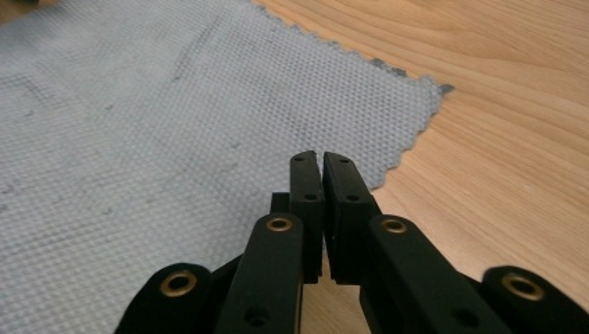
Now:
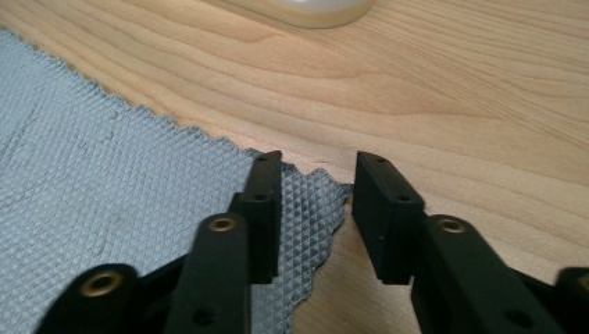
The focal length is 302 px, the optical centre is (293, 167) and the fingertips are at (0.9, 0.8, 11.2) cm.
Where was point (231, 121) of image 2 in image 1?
[357, 44]
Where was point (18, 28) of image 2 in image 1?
out of view
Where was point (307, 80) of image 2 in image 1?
[412, 28]
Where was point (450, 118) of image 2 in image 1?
[522, 65]
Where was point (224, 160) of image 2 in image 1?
[354, 66]
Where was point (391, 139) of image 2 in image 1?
[474, 71]
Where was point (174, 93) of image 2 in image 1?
[314, 23]
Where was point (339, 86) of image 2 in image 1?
[437, 35]
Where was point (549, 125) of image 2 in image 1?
out of view
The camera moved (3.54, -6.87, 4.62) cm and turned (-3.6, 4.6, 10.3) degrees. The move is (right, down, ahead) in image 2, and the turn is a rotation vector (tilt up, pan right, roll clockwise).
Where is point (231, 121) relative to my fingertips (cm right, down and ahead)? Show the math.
Same point in image 1: (357, 44)
Lens distortion: small
With the camera's turn undone = (357, 44) rotated by (3.6, -4.6, -10.3) degrees = (309, 15)
Parallax in y = 15 - 121 = -106 px
Pixels from centre = 15 - 167 = -152 px
Depth = (focal length · move down - pixels from centre · move ahead) / parallax = (302 · (-6.87) - (-152) · 4.62) / (-106) = (-2074.74 - (-702.24)) / (-106) = -1372.5 / (-106) = 12.9 cm
Right of the camera = (x - centre x) · depth / focal length = (231 - 293) · 12.9 / 302 = -2.6 cm
Down from the camera = (y - centre y) · depth / focal length = (121 - 167) · 12.9 / 302 = -2.0 cm
From the fingertips = (right, down, depth) - fingertips = (-2.6, -2.0, 12.9) - (0.9, 0.8, 11.2) = (-3.5, -2.8, 1.7) cm
Between the fingers? no
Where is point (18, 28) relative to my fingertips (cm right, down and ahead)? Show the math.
Same point in image 1: out of view, so can't triangulate
Depth by eye ≈ 15.8 cm
Right of the camera = (x - centre x) · depth / focal length = (18 - 293) · 15.8 / 302 = -14.4 cm
Down from the camera = (y - centre y) · depth / focal length = (28 - 167) · 15.8 / 302 = -7.3 cm
From the fingertips = (right, down, depth) - fingertips = (-14.4, -7.3, 15.8) - (0.9, 0.8, 11.2) = (-15.3, -8.1, 4.6) cm
Between the fingers? no
